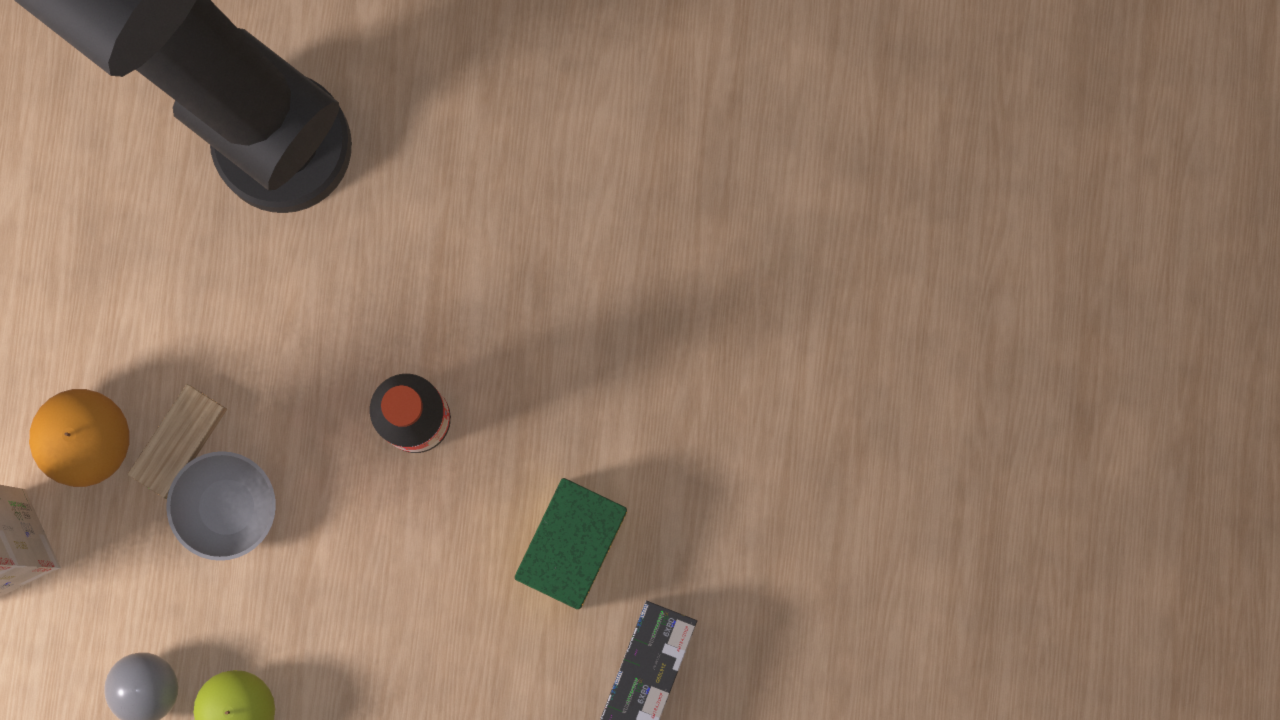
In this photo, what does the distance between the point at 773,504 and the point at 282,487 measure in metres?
0.394

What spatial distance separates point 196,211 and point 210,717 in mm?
408

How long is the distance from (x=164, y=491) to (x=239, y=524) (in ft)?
0.212

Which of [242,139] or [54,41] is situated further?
[54,41]

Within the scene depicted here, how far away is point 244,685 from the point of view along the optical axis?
6.034 feet

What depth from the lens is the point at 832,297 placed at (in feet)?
6.309

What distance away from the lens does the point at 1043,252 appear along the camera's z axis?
75.91 inches

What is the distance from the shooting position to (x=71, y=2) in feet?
4.159

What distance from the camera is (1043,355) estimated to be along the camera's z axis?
1920 millimetres

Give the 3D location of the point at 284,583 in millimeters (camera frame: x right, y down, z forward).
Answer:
(-284, 178, 1897)

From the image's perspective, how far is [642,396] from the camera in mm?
1914

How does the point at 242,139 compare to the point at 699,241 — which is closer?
the point at 242,139

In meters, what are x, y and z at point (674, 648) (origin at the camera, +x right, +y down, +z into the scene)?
(0.027, 0.225, 1.856)

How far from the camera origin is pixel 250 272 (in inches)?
75.64

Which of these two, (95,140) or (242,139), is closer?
(242,139)

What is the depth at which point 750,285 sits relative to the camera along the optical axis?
1923 mm

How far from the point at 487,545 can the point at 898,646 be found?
0.338 m
